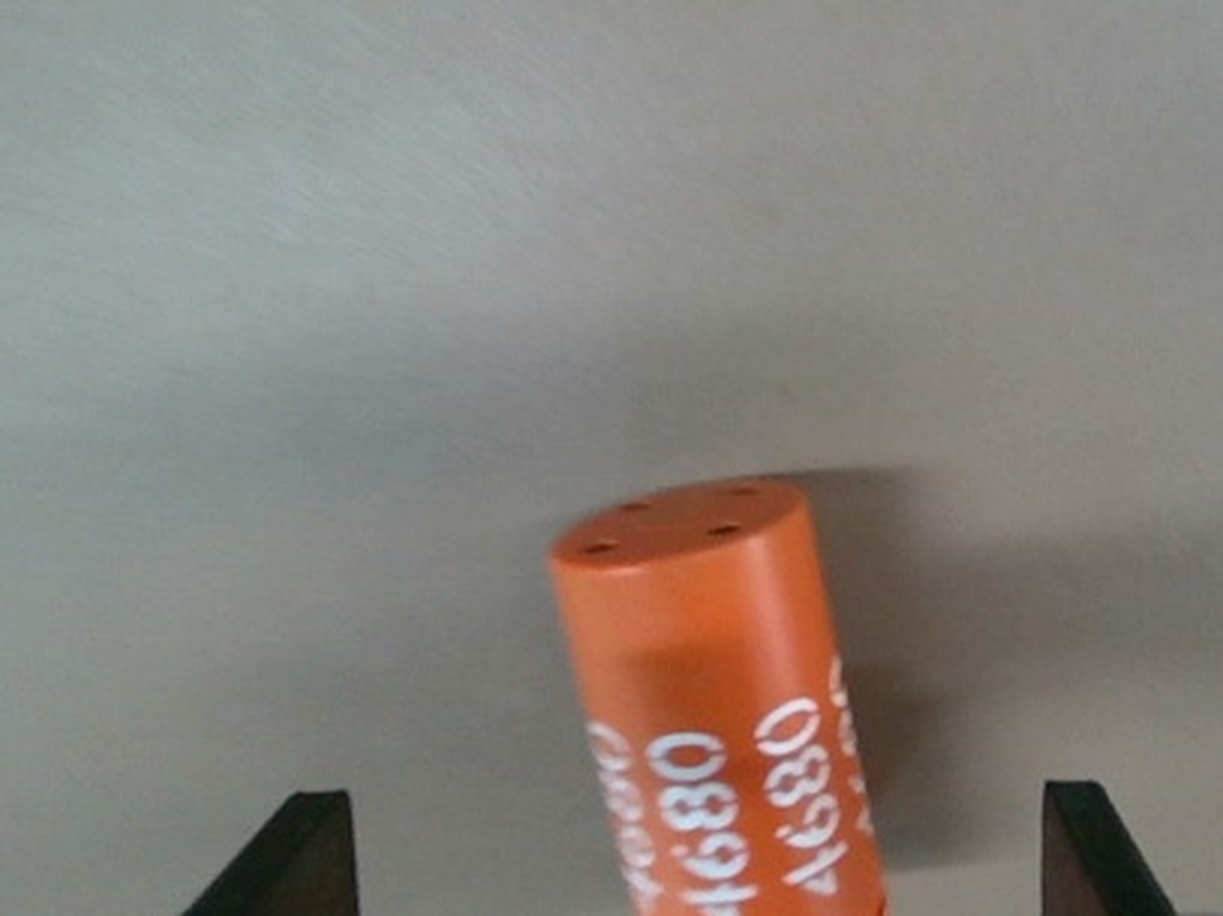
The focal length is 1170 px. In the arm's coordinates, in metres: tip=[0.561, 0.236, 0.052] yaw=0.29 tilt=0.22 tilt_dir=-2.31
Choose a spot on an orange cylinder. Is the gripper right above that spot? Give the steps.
Orange cylinder: pixel (713, 755)
Going straight down, the gripper lands at: (746, 721)
Offset right in the image ≈ -0.006 m
Offset up in the image ≈ -0.006 m
Image right, in the arm's axes = (cos(yaw), sin(yaw)) = (cos(0.29), sin(0.29)) = (0.958, 0.286)
Image up, in the arm's axes = (-sin(yaw), cos(yaw)) = (-0.286, 0.958)
Move = offset right * image right + offset up * image up = -0.006 * (0.958, 0.286) + (-0.006) * (-0.286, 0.958) = (-0.004, -0.007) m
New position = tip + move = (0.561, 0.236) + (-0.004, -0.007) = (0.557, 0.229) m
Distance to move = sqrt((-0.004)^2 + (-0.007)^2) = 0.008 m
Lined up (within 0.02 m)? 0.008 < 0.02, so yes
